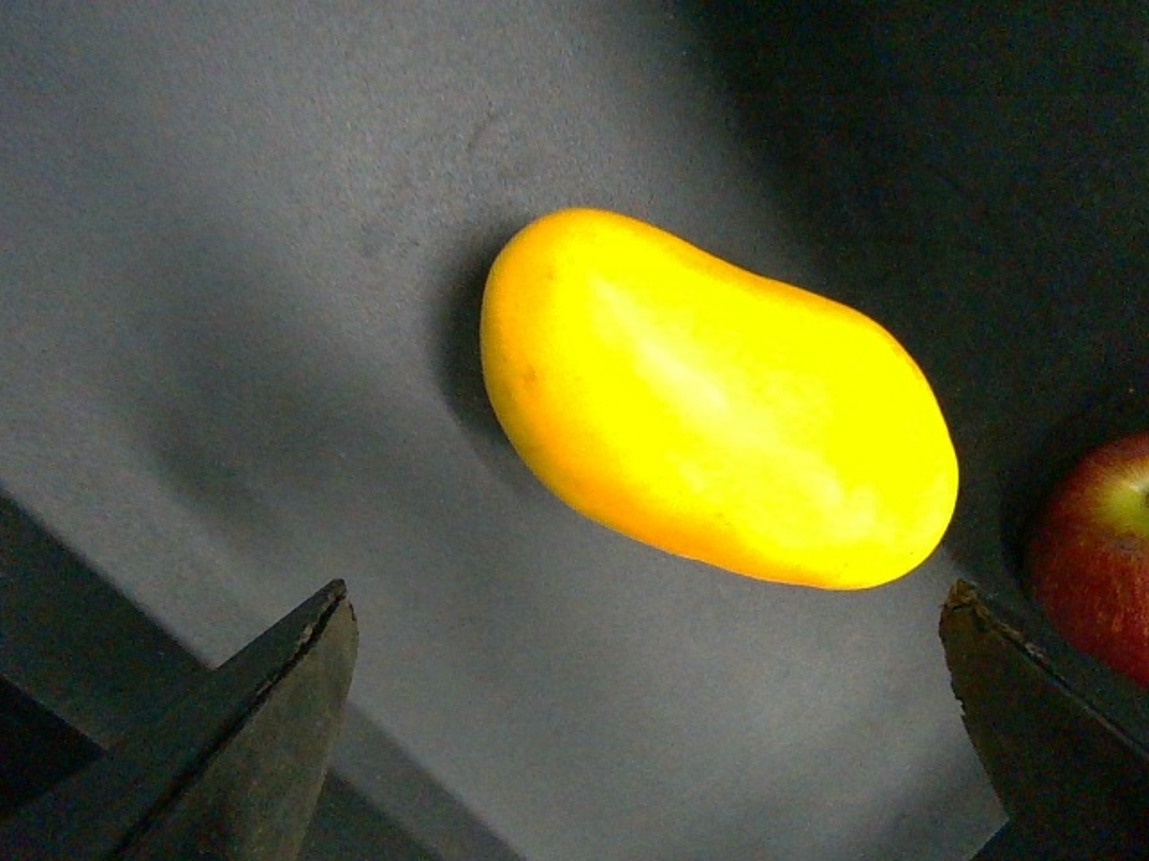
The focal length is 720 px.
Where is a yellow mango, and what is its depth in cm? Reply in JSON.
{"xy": [727, 417], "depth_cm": 12.0}
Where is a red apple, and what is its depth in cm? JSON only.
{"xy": [1087, 547], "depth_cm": 18.7}
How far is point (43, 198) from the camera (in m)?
0.12
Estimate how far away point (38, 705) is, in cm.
14.0
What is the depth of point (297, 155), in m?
0.13
